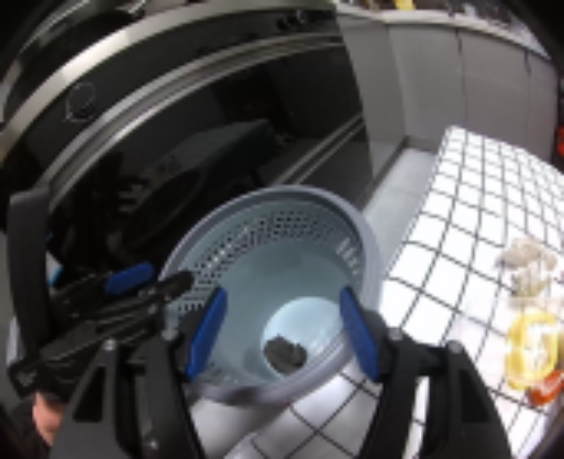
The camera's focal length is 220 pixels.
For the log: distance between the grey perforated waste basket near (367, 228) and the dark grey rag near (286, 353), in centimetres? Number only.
27.1

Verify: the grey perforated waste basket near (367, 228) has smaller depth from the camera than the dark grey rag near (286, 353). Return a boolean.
True

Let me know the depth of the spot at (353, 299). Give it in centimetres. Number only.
10.3

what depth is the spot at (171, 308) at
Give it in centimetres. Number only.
24.2

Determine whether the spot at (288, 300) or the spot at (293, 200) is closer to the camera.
spot at (293, 200)

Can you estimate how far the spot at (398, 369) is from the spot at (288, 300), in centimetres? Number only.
40.8

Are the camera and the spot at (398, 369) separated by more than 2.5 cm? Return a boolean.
True

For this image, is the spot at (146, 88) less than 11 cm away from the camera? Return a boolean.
False

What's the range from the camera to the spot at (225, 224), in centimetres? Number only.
31.8

